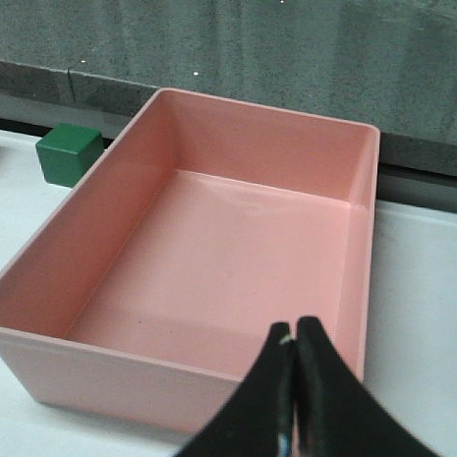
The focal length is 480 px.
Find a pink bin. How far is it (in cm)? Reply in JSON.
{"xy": [219, 223], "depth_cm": 51.7}
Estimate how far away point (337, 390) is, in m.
0.081
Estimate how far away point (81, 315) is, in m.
0.412
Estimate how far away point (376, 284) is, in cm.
48.5
